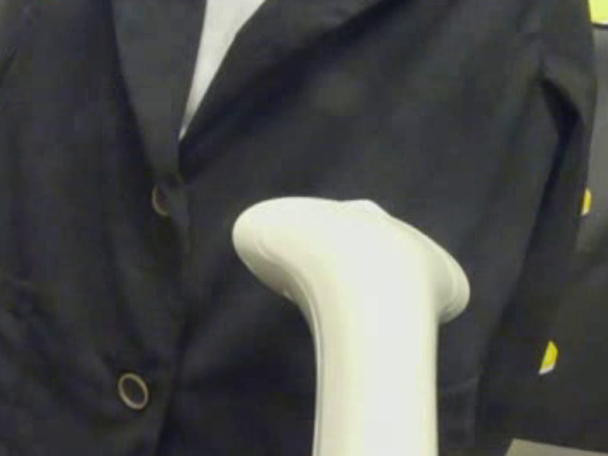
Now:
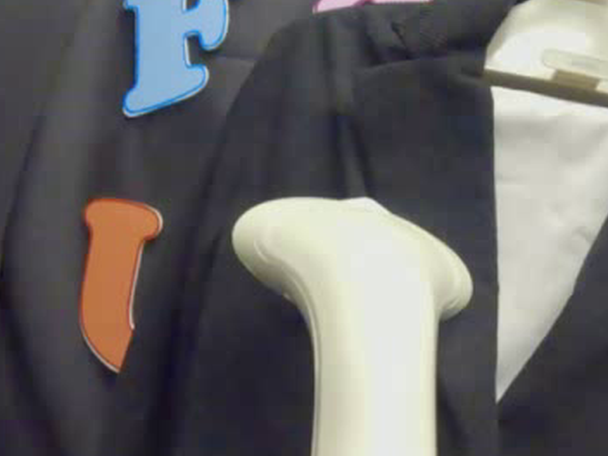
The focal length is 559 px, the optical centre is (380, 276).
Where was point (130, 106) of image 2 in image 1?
hidden
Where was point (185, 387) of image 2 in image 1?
out of view
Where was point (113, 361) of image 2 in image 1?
hidden
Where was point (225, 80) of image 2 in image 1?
out of view
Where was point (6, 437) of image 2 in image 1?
out of view
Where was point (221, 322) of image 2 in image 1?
[8, 112]
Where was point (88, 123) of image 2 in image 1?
out of view
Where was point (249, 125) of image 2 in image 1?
out of view
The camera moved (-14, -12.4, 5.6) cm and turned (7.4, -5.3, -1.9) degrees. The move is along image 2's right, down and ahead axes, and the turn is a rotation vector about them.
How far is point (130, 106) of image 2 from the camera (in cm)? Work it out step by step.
In image 1: hidden, so can't triangulate
Depth: about 81.6 cm
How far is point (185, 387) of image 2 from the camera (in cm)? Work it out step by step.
In image 1: out of view, so can't triangulate
Depth: about 28.7 cm
